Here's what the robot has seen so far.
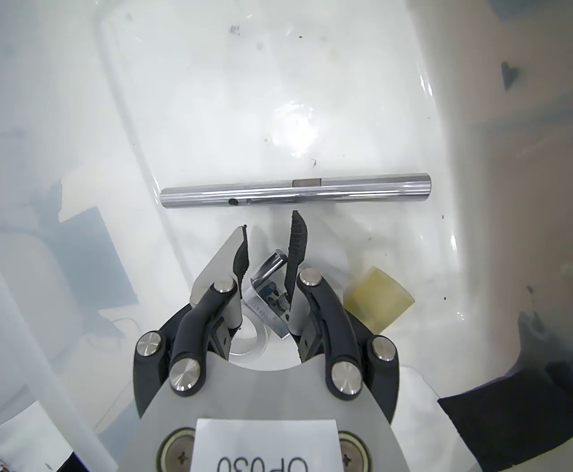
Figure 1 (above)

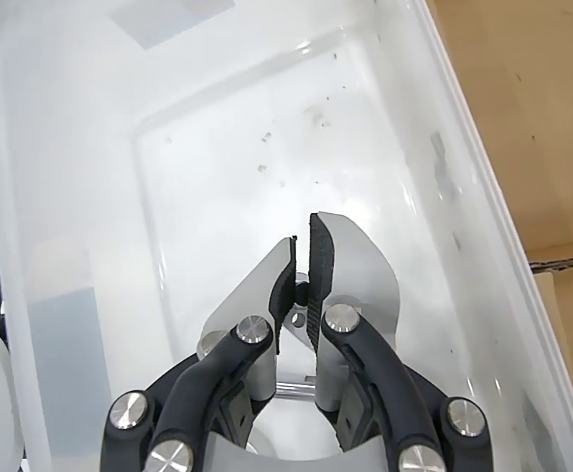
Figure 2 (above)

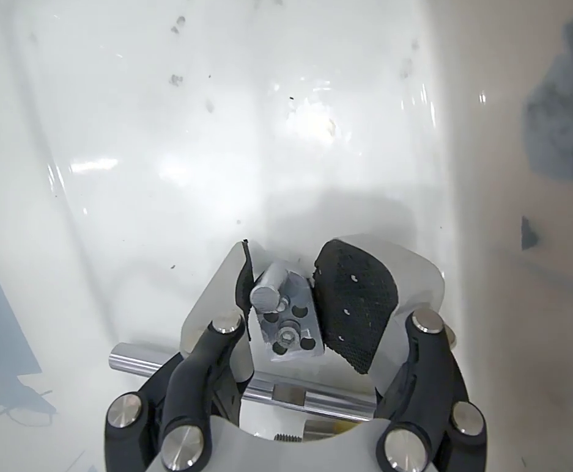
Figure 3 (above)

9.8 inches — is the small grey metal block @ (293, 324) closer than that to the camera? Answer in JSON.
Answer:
{"answer": true}
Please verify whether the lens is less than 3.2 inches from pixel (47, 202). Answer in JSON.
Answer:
{"answer": false}
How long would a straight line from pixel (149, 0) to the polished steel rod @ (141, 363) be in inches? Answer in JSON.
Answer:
{"answer_in": 6.8}
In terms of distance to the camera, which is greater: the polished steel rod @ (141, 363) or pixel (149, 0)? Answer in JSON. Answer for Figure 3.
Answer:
{"answer": "polished steel rod @ (141, 363)"}
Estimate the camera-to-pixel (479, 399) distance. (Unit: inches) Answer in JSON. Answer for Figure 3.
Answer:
{"answer_in": 5.0}
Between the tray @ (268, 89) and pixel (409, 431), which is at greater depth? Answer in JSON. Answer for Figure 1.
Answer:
{"answer": "pixel (409, 431)"}
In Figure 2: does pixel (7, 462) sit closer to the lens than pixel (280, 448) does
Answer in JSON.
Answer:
{"answer": false}
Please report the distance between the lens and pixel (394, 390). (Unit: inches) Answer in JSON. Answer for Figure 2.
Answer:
{"answer_in": 2.8}
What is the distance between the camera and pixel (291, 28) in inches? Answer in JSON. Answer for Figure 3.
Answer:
{"answer_in": 4.5}
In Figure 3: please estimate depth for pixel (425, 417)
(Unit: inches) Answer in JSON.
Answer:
{"answer_in": 2.4}
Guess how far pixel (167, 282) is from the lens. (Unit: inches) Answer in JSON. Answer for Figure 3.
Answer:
{"answer_in": 6.0}
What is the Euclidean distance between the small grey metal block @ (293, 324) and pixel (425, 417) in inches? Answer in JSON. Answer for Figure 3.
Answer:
{"answer_in": 2.4}
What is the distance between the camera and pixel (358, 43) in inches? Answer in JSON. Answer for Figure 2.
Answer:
{"answer_in": 8.3}
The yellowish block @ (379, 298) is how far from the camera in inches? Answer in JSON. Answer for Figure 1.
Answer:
{"answer_in": 5.1}
